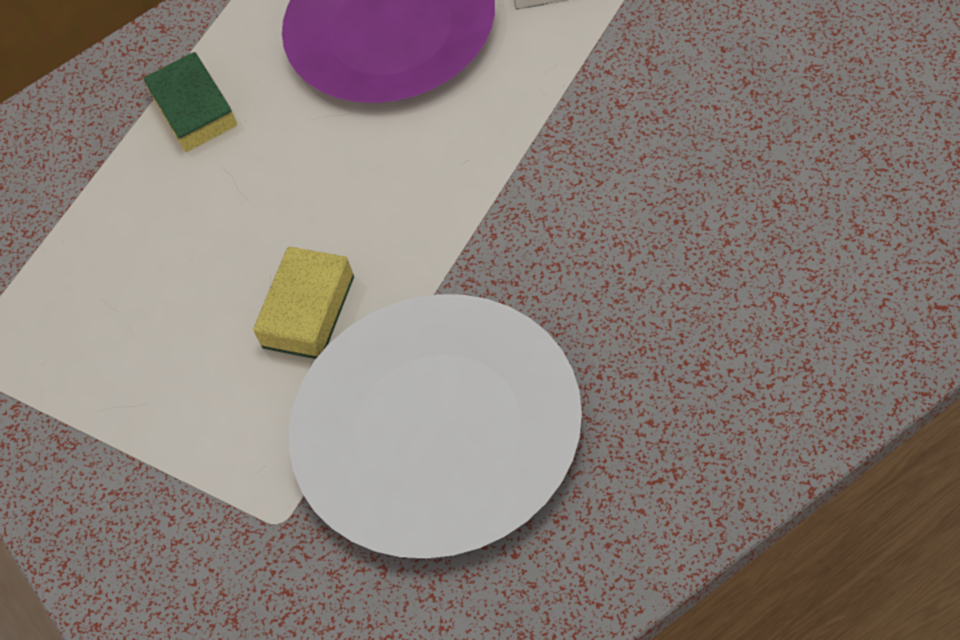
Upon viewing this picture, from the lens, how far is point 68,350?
162.7 cm

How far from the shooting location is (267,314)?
1.572 meters

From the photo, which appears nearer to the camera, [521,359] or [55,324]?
[521,359]

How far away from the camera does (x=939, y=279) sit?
152.9cm

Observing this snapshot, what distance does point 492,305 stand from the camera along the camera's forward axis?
1.559m

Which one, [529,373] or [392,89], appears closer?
[529,373]

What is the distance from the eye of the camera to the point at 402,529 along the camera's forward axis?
1461mm

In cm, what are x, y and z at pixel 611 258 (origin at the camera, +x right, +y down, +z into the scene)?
(12.6, -5.9, 159.3)

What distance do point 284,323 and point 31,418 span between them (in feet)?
0.866

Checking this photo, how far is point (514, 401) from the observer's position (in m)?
1.521

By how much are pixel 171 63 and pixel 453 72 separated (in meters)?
0.304

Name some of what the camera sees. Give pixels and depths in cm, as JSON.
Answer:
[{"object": "plate", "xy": [434, 426], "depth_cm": 151.9}]

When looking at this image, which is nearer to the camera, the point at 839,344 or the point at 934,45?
the point at 839,344

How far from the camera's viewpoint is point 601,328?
155.4 centimetres

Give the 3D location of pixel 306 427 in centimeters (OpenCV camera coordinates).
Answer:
(-15.9, 9.8, 152.4)

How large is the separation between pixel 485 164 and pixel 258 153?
0.788 ft

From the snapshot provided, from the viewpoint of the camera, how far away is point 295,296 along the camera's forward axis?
62.13 inches

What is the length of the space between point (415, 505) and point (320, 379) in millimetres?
157
